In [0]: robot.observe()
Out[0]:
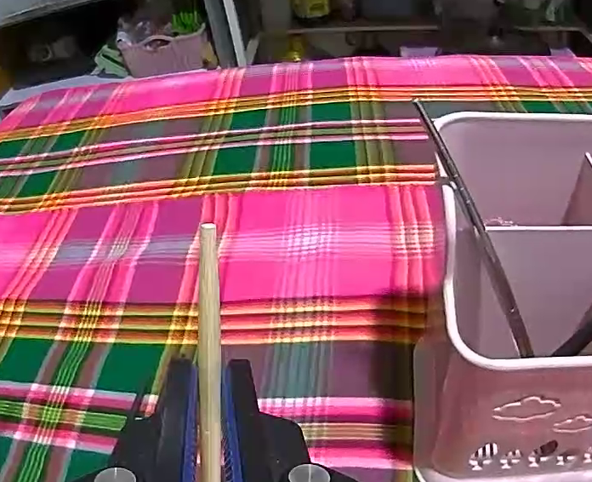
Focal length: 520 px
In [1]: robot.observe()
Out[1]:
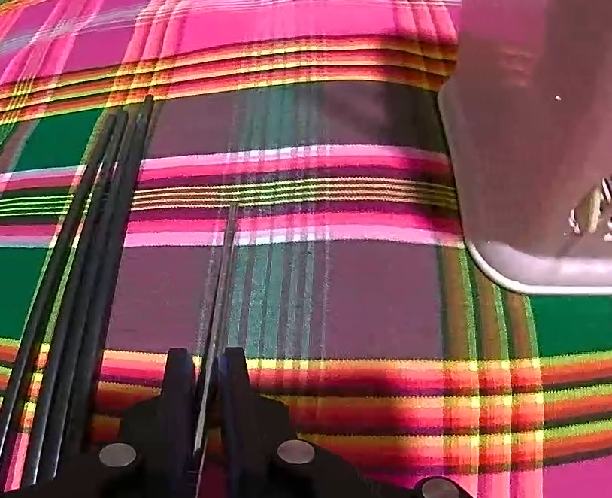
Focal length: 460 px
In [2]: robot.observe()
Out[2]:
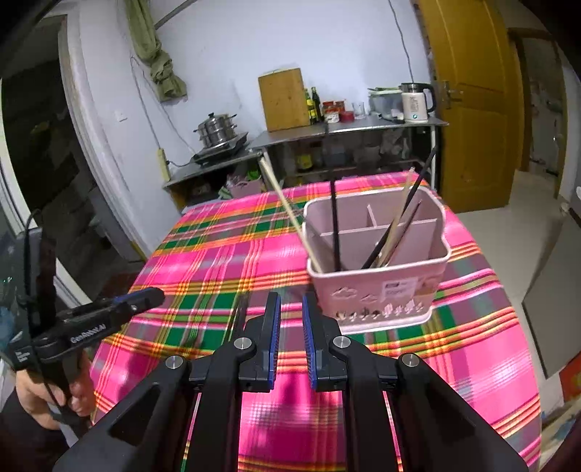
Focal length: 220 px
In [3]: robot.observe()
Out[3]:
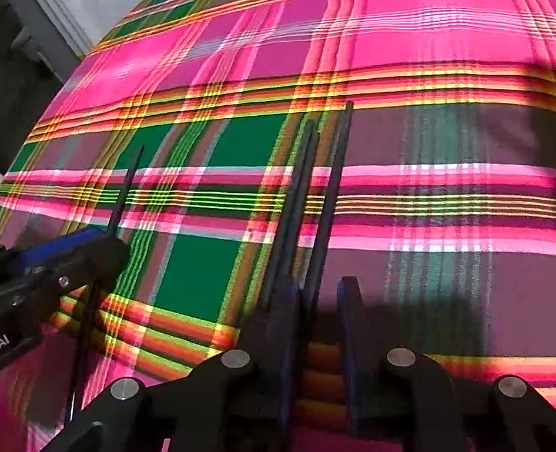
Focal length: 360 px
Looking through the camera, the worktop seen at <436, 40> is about 0.173 m away.
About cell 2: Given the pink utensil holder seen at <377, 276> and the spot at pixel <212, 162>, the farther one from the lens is the spot at pixel <212, 162>.
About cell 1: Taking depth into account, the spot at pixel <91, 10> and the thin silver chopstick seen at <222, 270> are 0.215 m apart.
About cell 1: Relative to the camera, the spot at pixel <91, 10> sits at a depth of 0.242 m.
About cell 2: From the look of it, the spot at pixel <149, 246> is 1.279 m from the camera.
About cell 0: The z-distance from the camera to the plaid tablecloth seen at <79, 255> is 0.374 m.
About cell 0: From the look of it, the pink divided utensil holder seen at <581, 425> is 0.176 m from the camera.
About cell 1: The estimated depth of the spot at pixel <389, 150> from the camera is 0.162 m.
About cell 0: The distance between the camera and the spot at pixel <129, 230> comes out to 0.388 m.
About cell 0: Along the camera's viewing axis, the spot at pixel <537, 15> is 1.336 m out.
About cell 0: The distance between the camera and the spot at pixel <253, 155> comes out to 0.435 m.
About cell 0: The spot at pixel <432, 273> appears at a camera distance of 0.323 m.
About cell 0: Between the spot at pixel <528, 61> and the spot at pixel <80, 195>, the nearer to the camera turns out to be the spot at pixel <80, 195>.
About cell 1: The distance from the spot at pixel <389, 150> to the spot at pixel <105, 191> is 0.106 m.
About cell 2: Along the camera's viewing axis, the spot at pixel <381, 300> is 0.223 m out.
